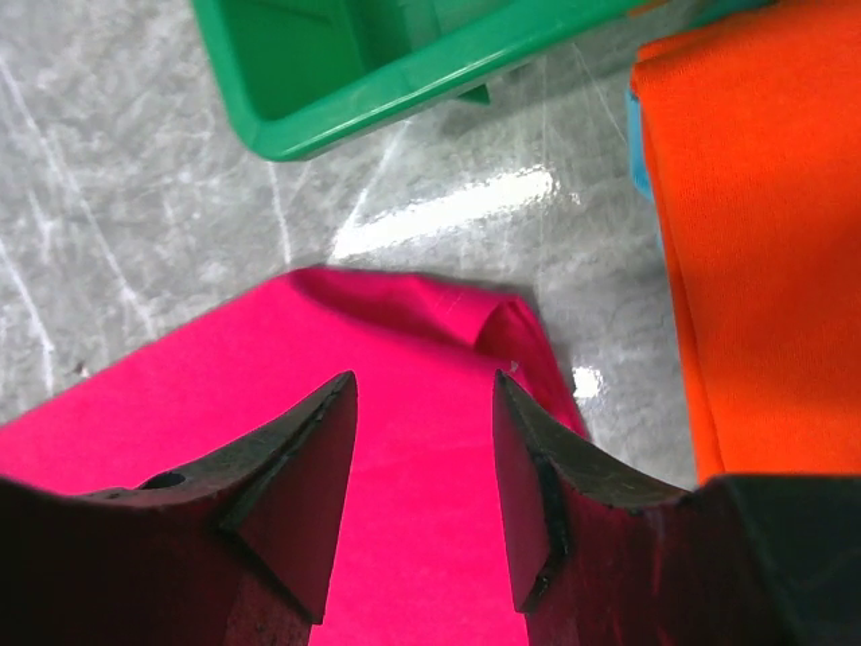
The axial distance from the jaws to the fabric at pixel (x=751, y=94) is 1.2 inches.
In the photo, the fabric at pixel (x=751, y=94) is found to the right of the gripper.
